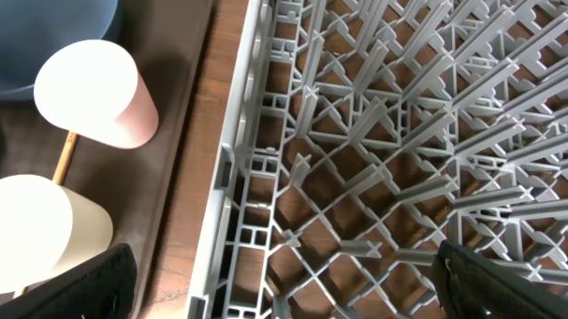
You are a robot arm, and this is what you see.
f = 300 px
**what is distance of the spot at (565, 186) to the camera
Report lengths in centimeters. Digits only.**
31

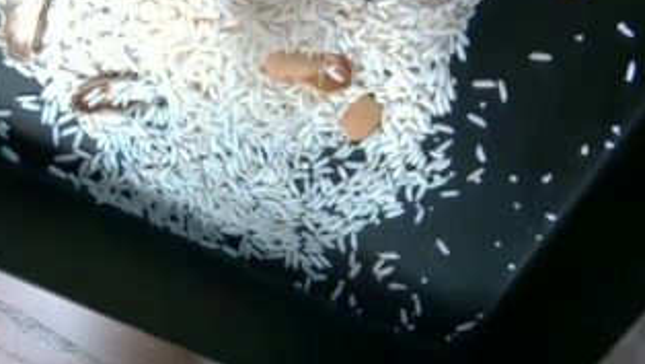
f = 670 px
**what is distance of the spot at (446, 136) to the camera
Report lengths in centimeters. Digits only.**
21

